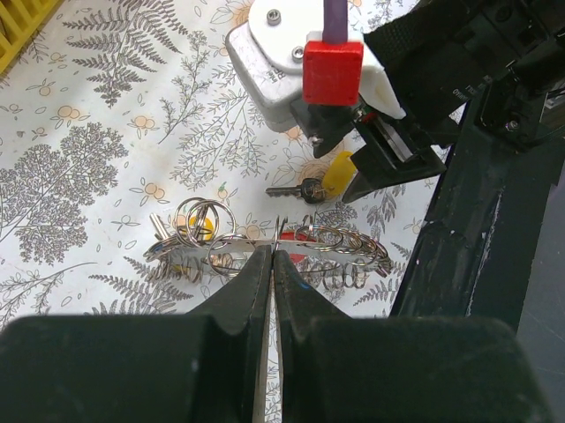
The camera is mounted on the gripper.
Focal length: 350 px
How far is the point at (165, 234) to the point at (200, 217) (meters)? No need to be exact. About 0.03 m, straight-line.
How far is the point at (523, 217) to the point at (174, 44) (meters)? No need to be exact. About 0.39 m, straight-line.
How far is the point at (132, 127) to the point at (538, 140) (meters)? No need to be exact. About 0.42 m, straight-line.
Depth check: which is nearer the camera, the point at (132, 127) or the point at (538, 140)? That's the point at (132, 127).
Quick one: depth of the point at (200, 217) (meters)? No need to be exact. Somewhere near 0.28 m.
